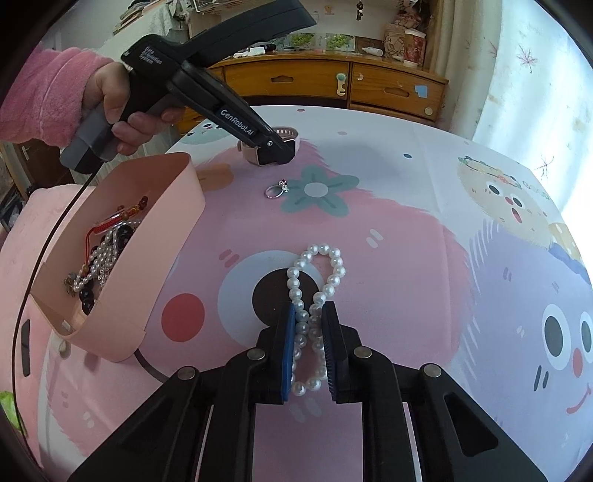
how far apart the spot at pixel <478, 131> and the spot at <275, 190>
Give it in centimeters. Answer in JSON.
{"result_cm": 56.2}
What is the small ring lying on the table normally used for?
Wearing on a finger as jewellery
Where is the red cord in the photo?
The red cord is in the open pink box on the left.
Quick one: depth of the pink box at <162, 237>? Give it in centimeters. Answer in JSON.
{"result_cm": 13.7}
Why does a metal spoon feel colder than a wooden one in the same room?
Metal conducts heat away from your hand faster than wood does.
i need the depth for the watch at <287, 130>
Give it in centimeters. Answer in JSON.
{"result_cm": 23.7}
Ranking the spot at <275, 190> and the wooden cabinet at <370, 85> by distance from the camera, which comes out farther? Answer in JSON.
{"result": "wooden cabinet"}
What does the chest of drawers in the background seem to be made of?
Wood
